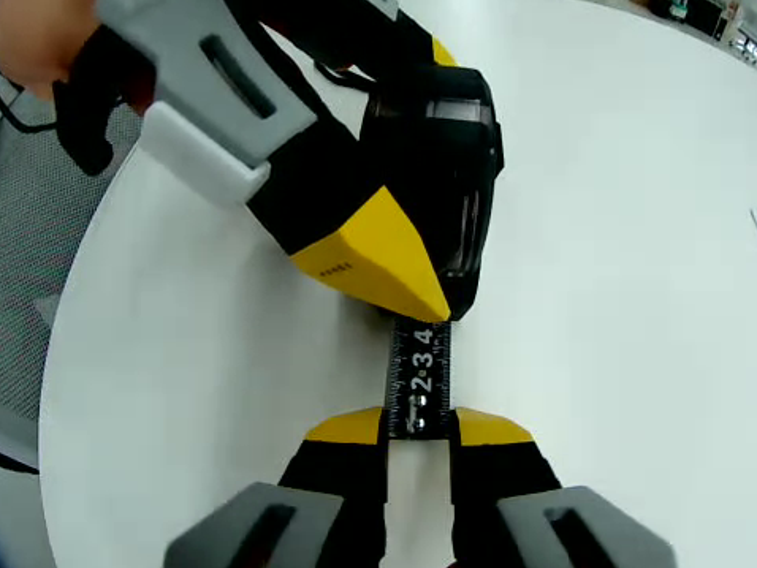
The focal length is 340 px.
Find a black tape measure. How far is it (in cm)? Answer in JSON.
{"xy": [418, 402], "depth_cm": 11.3}
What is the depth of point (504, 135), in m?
0.21
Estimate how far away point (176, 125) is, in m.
0.05
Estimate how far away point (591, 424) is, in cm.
12.1
